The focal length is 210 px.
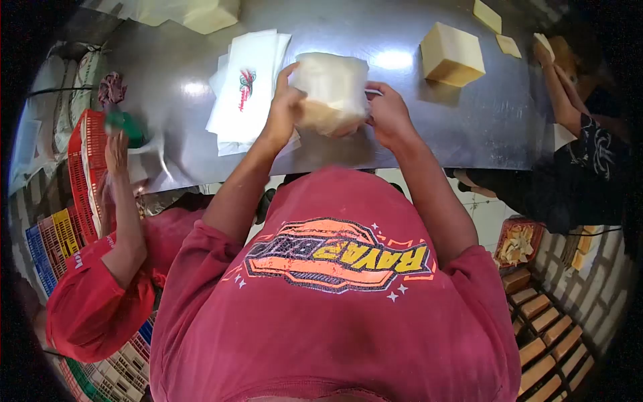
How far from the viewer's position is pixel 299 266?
0.598ft

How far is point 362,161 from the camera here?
48.4 centimetres

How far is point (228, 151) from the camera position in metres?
0.464

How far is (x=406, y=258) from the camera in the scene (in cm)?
19.9

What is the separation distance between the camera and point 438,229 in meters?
0.260

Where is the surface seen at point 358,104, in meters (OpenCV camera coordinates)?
(0.058, -0.170, 0.308)

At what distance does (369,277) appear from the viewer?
0.184 meters

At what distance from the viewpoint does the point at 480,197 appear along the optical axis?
4.068ft

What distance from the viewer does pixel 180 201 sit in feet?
2.507

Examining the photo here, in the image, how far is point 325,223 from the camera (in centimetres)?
22.8

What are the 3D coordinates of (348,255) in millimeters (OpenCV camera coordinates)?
(25, 48, 199)

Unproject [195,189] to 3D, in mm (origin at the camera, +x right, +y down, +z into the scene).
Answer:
(-946, -127, 1298)

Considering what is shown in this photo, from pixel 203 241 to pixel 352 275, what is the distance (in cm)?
21.8
